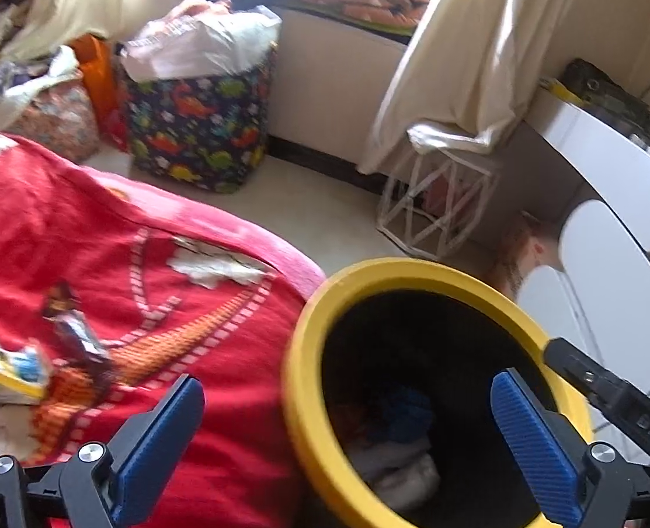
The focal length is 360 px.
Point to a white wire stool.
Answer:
(437, 202)

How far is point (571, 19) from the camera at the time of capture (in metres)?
0.860

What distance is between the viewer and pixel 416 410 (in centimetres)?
38.9

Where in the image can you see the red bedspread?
[52, 237]

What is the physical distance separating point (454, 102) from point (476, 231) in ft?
1.822

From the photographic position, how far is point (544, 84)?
0.978 metres

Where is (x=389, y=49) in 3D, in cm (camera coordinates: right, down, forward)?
(22.9, -79.7, 115.0)

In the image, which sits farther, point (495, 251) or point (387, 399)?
point (495, 251)

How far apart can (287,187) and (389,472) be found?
1168 millimetres

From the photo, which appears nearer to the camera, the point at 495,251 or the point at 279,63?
the point at 279,63

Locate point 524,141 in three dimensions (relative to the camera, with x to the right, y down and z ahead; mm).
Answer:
(747, -475, 1160)

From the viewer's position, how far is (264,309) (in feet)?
0.874

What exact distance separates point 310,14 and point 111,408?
1399 millimetres

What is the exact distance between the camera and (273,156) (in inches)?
59.17

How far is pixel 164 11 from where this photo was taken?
116.2 centimetres

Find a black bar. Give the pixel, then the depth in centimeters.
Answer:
[630, 412], 10.6 centimeters

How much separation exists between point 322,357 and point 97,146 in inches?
58.31

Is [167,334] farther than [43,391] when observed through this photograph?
Yes

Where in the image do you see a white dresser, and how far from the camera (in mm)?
(636, 284), 428 mm

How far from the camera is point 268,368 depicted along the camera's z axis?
0.771ft

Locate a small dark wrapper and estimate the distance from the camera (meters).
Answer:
(75, 336), 0.175 meters

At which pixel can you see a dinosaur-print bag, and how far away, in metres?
[198, 126], 1.012 metres

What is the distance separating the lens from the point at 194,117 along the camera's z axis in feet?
3.244
